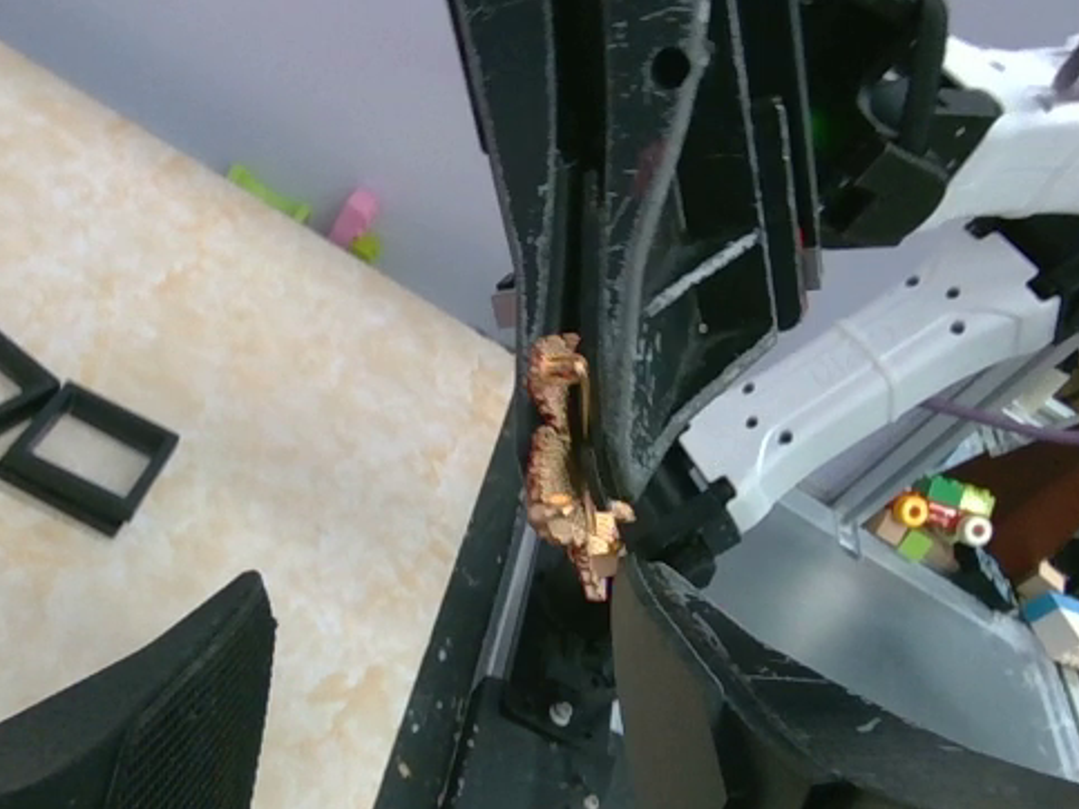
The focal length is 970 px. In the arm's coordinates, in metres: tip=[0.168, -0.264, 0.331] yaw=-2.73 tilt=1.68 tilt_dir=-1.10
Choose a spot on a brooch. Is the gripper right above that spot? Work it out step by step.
Brooch: pixel (573, 474)
Spot straight below the gripper: below the image
Offset right in the image ≈ 0.017 m
Offset up in the image ≈ 0.022 m
Image right, in the arm's axes = (cos(yaw), sin(yaw)) = (cos(-2.73), sin(-2.73)) = (-0.916, -0.400)
Image up, in the arm's axes = (-sin(yaw), cos(yaw)) = (0.400, -0.916)
Move = offset right × image right + offset up × image up = 0.017 × (-0.916, -0.400) + 0.022 × (0.400, -0.916) = (-0.007, -0.027) m
Target = tip + move = (0.168, -0.264) + (-0.007, -0.027) = (0.161, -0.291) m
Length of the move = √((-0.007)² + (-0.027)²) = 0.028 m
Lined up (within 0.02 m)? 0.028 ≥ 0.02, so no
